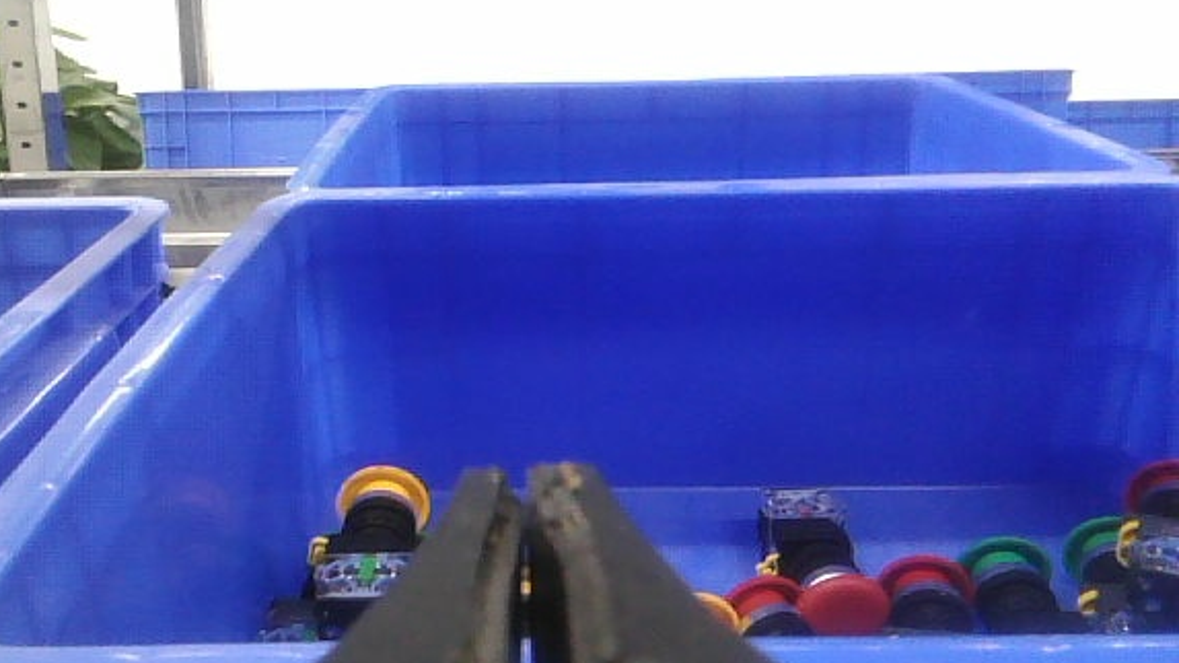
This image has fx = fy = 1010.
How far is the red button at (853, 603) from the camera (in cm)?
39.5
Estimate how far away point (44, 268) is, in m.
0.482
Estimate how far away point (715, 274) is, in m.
0.474
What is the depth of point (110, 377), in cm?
29.5
